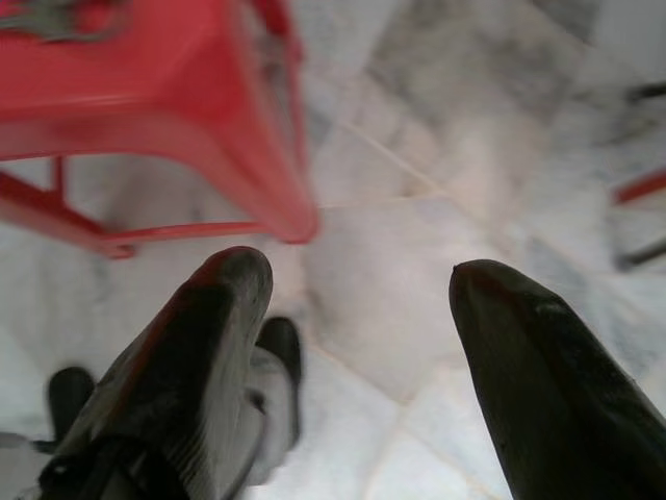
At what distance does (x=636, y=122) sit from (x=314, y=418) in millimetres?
838

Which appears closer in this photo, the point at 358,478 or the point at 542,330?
the point at 542,330

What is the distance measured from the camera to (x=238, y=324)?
73 millimetres

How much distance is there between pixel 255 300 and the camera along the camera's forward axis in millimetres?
90

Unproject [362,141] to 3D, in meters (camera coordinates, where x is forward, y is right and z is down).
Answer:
(0.662, 0.052, -0.165)

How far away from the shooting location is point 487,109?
0.72 meters

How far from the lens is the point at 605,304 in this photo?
648 mm

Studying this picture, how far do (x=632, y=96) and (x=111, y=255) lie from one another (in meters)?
1.02

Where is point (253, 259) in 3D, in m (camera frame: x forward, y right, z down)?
(0.095, -0.017, 0.003)

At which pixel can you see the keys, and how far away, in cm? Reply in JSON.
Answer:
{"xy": [43, 16], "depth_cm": 20.6}

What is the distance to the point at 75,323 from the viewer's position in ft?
2.09

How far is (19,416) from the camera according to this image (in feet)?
2.05

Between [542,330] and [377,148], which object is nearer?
[542,330]

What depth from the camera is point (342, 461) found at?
61.5 centimetres

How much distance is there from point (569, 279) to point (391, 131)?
0.37m

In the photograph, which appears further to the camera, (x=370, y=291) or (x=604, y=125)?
(x=604, y=125)

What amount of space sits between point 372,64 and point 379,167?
17.6cm

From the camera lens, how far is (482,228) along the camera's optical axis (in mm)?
659
